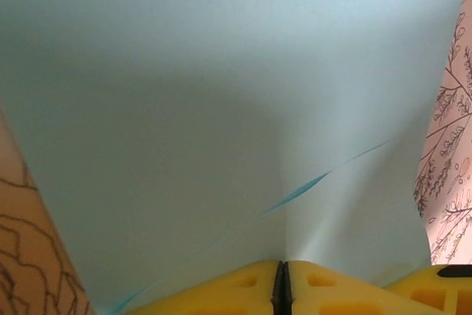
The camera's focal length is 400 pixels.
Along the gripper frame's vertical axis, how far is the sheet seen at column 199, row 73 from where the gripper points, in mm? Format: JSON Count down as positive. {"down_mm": -53}
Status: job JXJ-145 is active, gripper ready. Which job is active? JXJ-145
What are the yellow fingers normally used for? Gripping objects
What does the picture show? A pale blue sheet with a thin darker blue streak fills most of the view, with patterned surfaces at either side and yellow gripper fingers along the bottom.
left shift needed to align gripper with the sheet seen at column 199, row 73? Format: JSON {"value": true}
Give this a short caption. Yellow gripper over a pale blue sheet
